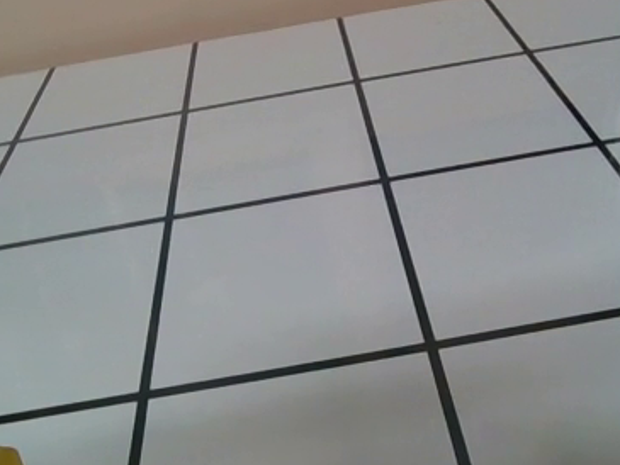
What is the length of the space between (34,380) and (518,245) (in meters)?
0.187

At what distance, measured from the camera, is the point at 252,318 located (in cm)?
25.2

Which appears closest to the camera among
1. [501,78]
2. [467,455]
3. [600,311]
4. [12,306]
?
[467,455]

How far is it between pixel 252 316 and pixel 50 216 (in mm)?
133

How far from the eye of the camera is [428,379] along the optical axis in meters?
0.217

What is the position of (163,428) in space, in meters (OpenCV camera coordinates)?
(-0.047, 0.064, 0.219)

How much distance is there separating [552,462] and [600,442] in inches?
0.62

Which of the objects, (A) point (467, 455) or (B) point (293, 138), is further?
(B) point (293, 138)

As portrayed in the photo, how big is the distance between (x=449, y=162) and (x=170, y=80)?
7.80 inches

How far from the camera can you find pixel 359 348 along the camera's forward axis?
231 mm

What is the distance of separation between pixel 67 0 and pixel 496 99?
294 mm

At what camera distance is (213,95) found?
396 mm

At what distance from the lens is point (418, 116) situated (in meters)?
0.344

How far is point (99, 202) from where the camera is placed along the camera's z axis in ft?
1.079

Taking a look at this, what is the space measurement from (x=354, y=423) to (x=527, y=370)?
5.8 cm

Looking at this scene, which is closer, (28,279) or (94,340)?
(94,340)

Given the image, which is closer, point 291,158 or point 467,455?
point 467,455

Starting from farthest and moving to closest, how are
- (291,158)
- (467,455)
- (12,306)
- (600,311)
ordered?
1. (291,158)
2. (12,306)
3. (600,311)
4. (467,455)

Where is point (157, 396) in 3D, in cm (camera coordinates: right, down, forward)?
(-5.2, 5.6, 23.1)

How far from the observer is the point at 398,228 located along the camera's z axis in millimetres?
278

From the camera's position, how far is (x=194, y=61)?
43.9 centimetres

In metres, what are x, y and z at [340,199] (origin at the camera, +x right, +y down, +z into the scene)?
(0.014, -0.015, 0.299)

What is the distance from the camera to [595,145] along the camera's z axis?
0.300m
